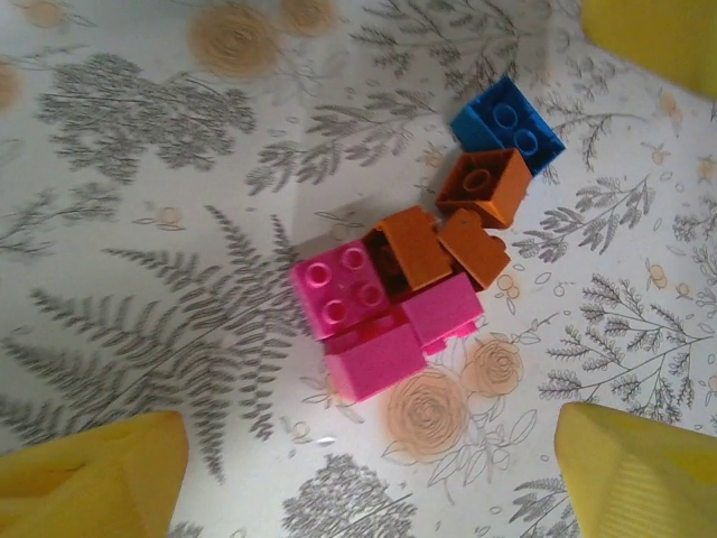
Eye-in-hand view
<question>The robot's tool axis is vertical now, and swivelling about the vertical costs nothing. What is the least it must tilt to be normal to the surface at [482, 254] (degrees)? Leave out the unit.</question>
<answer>1</answer>
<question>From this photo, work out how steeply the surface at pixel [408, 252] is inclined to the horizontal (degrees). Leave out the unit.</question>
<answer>1</answer>
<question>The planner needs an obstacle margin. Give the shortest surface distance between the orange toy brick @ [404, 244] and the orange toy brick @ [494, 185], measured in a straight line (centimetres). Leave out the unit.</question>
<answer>1.8</answer>
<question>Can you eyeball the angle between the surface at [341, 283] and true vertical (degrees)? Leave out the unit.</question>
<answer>88</answer>
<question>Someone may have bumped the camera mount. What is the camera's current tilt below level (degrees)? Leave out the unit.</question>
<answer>71</answer>
